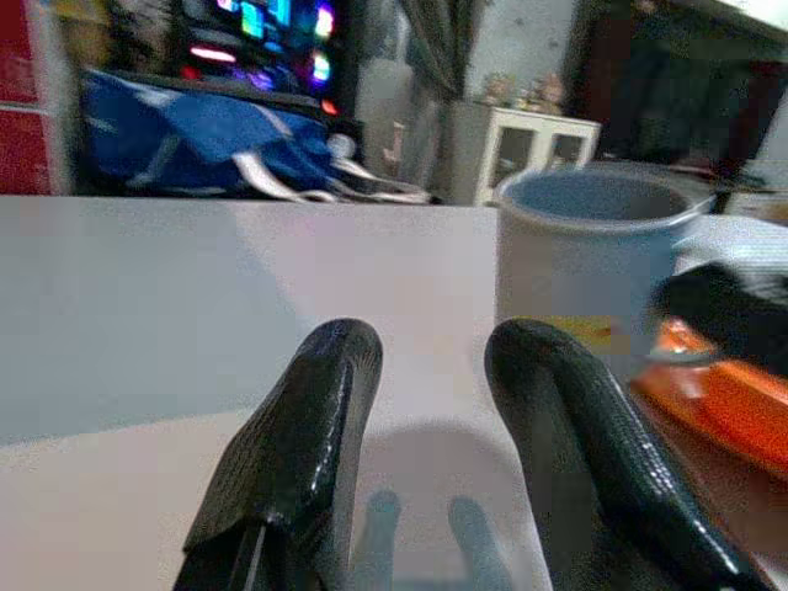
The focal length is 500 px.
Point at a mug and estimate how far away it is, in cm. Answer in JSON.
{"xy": [592, 237], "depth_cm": 19.1}
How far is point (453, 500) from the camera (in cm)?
23.0
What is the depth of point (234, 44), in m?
1.10
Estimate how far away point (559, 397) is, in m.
0.07
